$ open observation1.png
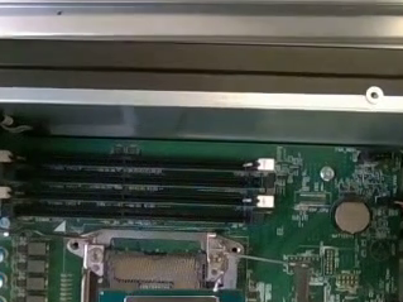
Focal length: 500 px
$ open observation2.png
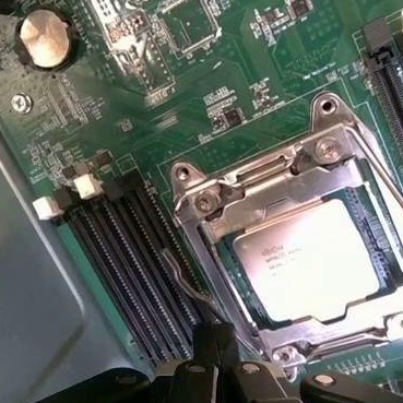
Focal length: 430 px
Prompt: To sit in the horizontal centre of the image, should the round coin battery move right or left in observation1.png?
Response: left

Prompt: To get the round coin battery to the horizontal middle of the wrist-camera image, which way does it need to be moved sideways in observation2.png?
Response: right

